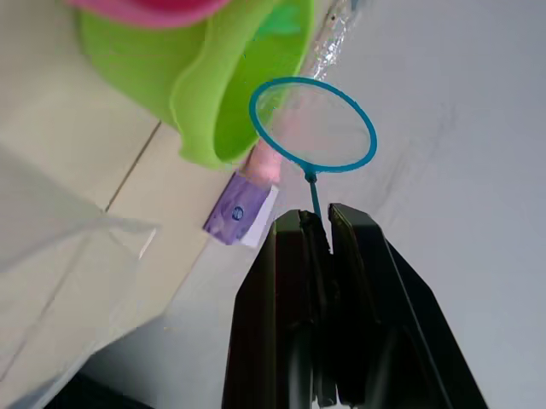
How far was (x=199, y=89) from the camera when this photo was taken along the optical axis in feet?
0.469

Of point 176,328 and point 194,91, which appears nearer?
point 194,91

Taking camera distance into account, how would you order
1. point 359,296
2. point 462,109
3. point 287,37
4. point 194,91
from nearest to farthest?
1. point 359,296
2. point 194,91
3. point 287,37
4. point 462,109

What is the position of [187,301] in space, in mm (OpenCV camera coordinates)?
(-178, 206, 695)

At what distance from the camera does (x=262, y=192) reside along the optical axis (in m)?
0.564

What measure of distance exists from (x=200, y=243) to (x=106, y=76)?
472 mm

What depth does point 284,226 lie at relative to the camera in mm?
80

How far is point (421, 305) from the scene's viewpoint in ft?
0.201

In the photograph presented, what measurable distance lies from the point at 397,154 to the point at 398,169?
0.029 m

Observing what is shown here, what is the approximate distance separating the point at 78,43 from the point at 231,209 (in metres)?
0.401

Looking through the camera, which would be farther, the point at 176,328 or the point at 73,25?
the point at 176,328

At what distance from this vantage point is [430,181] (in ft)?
2.050

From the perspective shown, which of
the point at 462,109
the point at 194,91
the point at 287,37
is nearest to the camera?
the point at 194,91

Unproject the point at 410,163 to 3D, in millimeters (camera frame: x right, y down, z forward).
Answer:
(260, -74, 629)

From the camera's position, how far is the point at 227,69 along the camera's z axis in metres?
0.142

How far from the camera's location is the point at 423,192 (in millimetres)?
627

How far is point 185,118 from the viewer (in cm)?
15.6

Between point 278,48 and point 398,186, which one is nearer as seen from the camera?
point 278,48

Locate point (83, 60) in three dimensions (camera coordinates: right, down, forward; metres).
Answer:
(-0.102, -0.076, 0.177)

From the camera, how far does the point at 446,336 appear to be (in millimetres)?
58

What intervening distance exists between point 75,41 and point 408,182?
0.585m

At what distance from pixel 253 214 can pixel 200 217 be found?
96 millimetres

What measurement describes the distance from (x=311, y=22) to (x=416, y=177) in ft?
1.598
